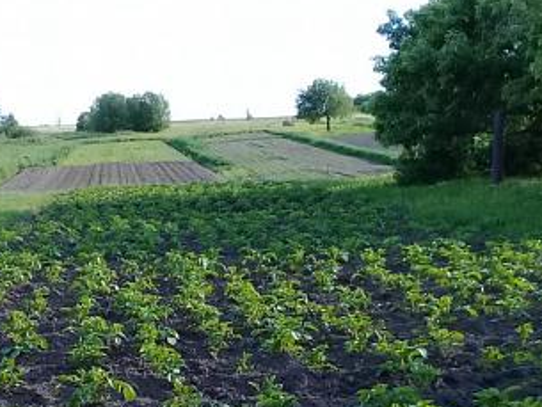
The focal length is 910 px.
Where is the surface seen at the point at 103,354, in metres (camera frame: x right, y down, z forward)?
(-1.47, 1.33, 7.81)

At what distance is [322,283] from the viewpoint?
426 inches

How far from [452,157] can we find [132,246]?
13.4m

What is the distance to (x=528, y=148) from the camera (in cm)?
2565

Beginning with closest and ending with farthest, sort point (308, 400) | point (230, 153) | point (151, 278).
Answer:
point (308, 400) → point (151, 278) → point (230, 153)

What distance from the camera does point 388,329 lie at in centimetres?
865

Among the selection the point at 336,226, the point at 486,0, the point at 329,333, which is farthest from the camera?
the point at 486,0

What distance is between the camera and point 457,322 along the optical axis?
8.88 metres

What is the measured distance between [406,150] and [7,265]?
16.0 m

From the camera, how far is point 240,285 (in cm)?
1022

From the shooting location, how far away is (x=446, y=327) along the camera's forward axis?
8600 mm

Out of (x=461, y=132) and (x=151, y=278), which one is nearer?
(x=151, y=278)

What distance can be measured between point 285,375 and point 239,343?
3.78 feet

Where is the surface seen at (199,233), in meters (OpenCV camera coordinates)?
(-1.31, 0.56, 16.56)

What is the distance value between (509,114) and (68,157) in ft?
164

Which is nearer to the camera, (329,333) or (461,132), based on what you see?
(329,333)

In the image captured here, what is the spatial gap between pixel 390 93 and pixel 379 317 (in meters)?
18.0

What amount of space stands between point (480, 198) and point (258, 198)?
21.0 feet

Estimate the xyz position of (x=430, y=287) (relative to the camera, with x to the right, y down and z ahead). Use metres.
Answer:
(1.81, 0.98, 10.76)

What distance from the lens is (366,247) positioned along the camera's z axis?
540 inches

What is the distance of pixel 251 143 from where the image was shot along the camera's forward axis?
245ft

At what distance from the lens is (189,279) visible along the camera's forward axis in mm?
11062

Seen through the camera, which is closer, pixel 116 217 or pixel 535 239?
pixel 535 239
